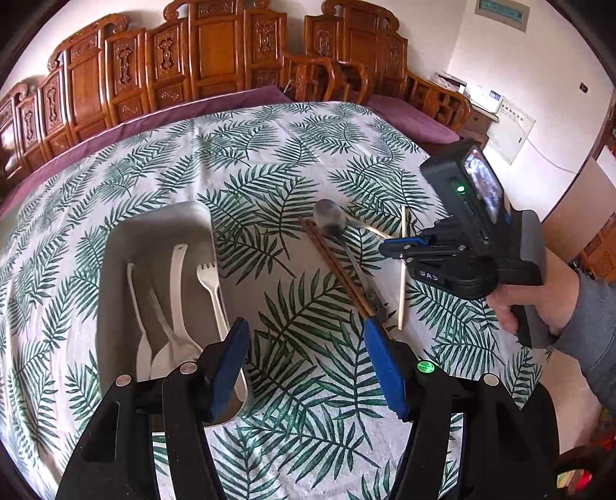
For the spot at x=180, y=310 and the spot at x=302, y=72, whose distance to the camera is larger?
The spot at x=302, y=72
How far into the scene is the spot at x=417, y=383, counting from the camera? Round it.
Approximately 7 cm
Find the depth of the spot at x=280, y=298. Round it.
Approximately 23 cm
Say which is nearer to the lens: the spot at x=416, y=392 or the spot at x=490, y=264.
The spot at x=416, y=392
